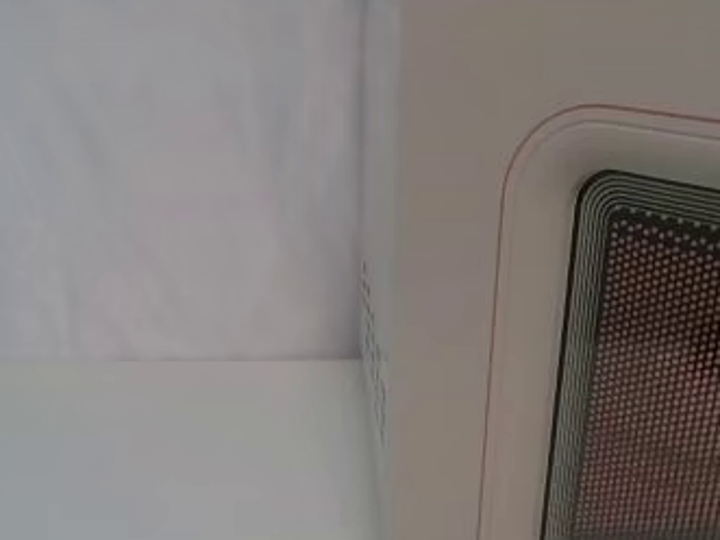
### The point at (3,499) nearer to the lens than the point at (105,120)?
yes

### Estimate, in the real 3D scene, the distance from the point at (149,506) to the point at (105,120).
About 23 centimetres, straight-line.

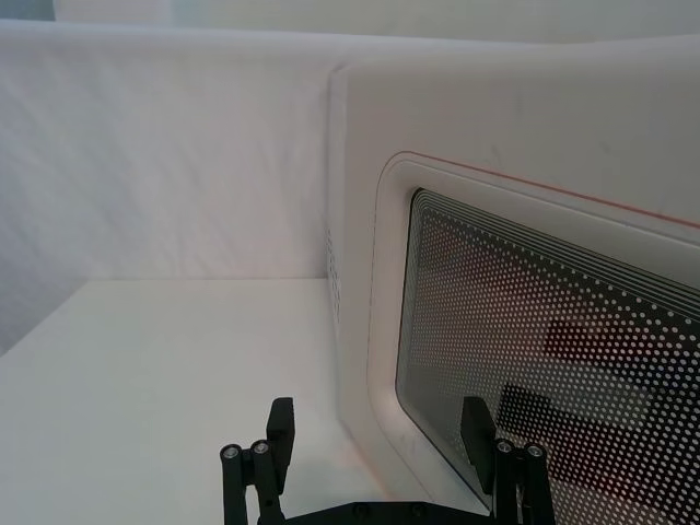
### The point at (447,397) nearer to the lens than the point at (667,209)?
no

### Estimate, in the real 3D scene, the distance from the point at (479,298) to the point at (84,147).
About 49 centimetres, straight-line.

